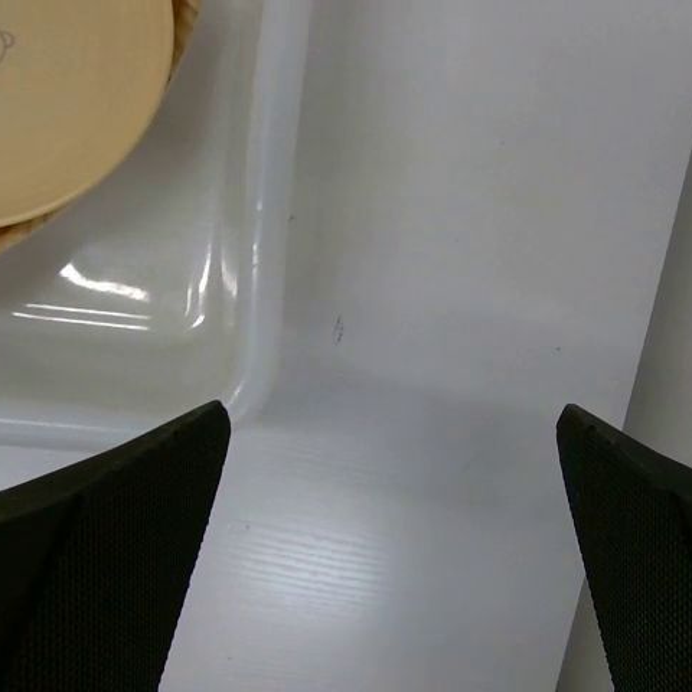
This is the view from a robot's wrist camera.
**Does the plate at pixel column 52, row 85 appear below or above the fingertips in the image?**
above

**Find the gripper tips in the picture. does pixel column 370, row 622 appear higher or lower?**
lower

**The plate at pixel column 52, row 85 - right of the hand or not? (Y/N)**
N

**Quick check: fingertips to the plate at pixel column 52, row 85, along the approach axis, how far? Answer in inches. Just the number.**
7.5

